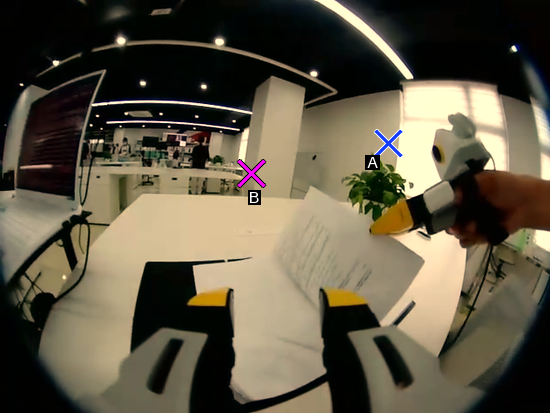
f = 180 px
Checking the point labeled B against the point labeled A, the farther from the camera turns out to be the point labeled B.
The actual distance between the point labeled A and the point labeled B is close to two hundred thirty-two centimetres.
